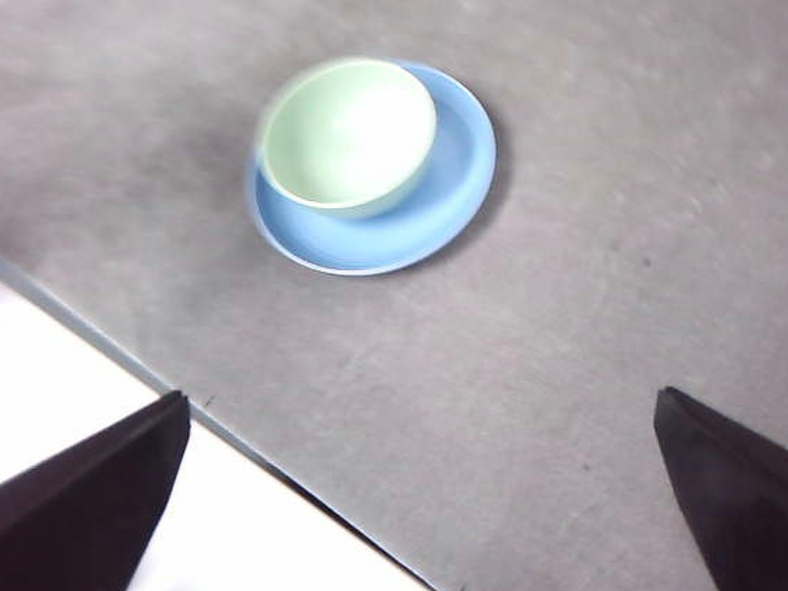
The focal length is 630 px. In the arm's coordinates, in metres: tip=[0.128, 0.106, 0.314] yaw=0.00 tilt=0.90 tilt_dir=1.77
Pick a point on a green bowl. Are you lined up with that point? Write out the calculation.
Green bowl: at (346, 132)
Spot straight below the gripper: (539, 545)
Error right in the picture ≈ -0.130 m
Error up in the picture ≈ 0.306 m
Picture right, in the arm's axes = (cos(yaw), sin(yaw)) = (cos(0.00), sin(0.00)) = (1.000, 0.000)
Picture up, in the arm's axes = (-sin(yaw), cos(yaw)) = (0.000, 1.000)
Move = error right · picture right + error up · picture up = -0.130 · (1.000, 0.000) + 0.306 · (0.000, 1.000) = (-0.130, 0.306) m
New position = tip + move = (0.128, 0.106) + (-0.130, 0.306) = (-0.002, 0.412) m
Length of the move = √((-0.130)² + 0.306²) = 0.332 m
Lined up (within 0.02 m)? 0.332 ≥ 0.02, so no
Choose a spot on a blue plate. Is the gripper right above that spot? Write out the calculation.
Blue plate: at (390, 241)
Spot straight below the gripper: (539, 545)
Error right in the picture ≈ -0.095 m
Error up in the picture ≈ 0.211 m
Picture right, in the arm's axes = (cos(yaw), sin(yaw)) = (cos(0.00), sin(0.00)) = (1.000, 0.000)
Picture up, in the arm's axes = (-sin(yaw), cos(yaw)) = (0.000, 1.000)
Move = error right · picture right + error up · picture up = -0.095 · (1.000, 0.000) + 0.211 · (0.000, 1.000) = (-0.095, 0.211) m
New position = tip + move = (0.128, 0.106) + (-0.095, 0.211) = (0.033, 0.317) m
Length of the move = √((-0.095)² + 0.211²) = 0.231 m
Lined up (within 0.02 m)? 0.231 ≥ 0.02, so no
